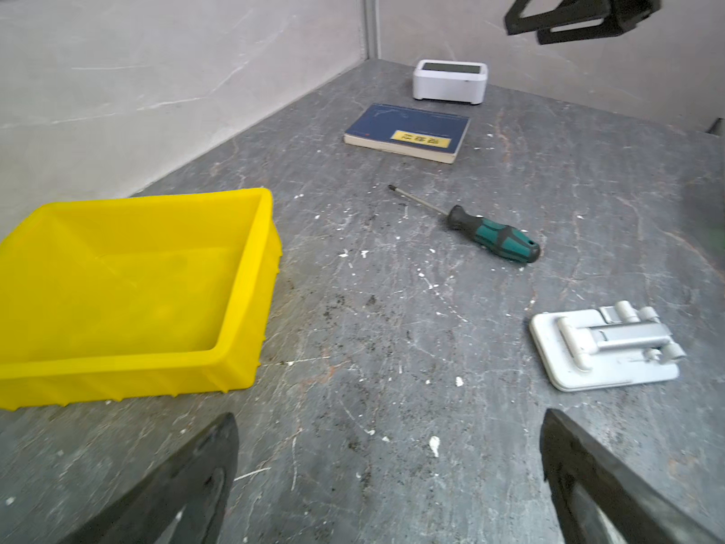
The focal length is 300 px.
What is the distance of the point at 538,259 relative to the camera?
0.33m

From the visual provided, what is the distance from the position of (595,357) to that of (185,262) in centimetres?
43.9

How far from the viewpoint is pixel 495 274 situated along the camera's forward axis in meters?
0.33

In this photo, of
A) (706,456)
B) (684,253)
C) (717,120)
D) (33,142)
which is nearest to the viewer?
(706,456)

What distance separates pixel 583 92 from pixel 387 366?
64.6 cm

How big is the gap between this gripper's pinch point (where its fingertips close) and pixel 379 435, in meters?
0.17

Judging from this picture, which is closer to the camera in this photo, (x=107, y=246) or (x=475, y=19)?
(x=107, y=246)

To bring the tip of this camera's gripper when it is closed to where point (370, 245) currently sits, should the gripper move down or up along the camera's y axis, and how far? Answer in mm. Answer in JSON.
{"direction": "up", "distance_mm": 80}

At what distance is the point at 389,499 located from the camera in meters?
0.22

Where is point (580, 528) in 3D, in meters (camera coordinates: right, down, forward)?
(0.056, 0.062, 0.075)

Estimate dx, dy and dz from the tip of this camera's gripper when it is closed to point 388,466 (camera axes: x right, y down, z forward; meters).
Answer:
(0.013, 0.091, 0.141)

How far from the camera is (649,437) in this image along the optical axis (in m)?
0.22

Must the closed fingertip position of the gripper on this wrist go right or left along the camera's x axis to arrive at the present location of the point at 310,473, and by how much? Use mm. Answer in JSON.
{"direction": "left", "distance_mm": 47}

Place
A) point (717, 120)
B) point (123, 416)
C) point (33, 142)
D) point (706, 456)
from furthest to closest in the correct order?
point (717, 120)
point (33, 142)
point (123, 416)
point (706, 456)

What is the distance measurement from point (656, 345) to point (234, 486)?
0.36 m

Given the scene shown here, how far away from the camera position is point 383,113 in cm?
55.4

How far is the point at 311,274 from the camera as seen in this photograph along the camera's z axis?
0.36 meters

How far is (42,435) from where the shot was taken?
0.937 ft

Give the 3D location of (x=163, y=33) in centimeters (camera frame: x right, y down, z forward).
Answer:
(-28.5, -32.2, 45.8)

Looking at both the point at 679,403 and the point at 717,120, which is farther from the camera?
the point at 717,120

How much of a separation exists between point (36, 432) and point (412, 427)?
0.32 m

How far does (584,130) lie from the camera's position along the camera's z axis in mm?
482

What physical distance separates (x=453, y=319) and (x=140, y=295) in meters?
0.34

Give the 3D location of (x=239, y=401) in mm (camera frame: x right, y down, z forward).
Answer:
(-106, 105, 281)

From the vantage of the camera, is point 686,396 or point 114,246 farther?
point 114,246

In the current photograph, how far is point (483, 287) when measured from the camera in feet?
1.05

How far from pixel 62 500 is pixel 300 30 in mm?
718
